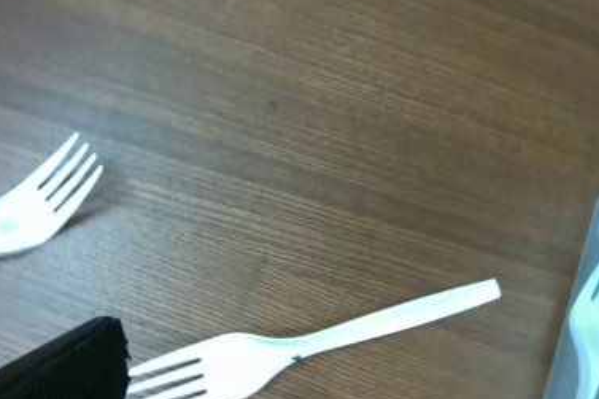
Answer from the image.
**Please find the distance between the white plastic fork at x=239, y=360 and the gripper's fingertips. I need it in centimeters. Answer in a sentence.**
Measured from the fingertips, the white plastic fork at x=239, y=360 is 14.4cm away.

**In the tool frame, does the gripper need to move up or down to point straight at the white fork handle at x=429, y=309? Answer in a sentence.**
In gripper coordinates, the vertical direction toward the white fork handle at x=429, y=309 is down.

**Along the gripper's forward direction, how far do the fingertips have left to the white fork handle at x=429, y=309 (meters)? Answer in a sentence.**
Along where the gripper points, the separation between its tips and the white fork handle at x=429, y=309 is 0.115m.

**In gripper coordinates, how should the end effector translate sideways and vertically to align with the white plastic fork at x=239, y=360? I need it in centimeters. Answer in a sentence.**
To center the white plastic fork at x=239, y=360 on the tool axis, the gripper moves 5.7cm left and 9.9cm down.

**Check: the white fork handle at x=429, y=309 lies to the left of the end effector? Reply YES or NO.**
NO

